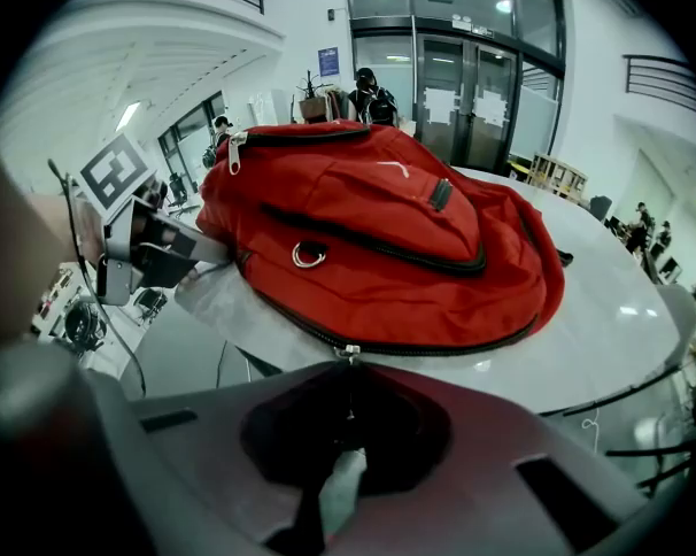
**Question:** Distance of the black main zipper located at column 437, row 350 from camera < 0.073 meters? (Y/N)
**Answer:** N

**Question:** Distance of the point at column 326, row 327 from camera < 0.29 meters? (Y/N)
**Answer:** Y

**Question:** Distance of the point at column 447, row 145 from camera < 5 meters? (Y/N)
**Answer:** Y

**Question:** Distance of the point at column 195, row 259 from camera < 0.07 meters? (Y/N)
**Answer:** N

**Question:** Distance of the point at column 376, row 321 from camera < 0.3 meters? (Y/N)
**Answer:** Y

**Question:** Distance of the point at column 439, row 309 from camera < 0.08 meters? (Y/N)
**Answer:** N

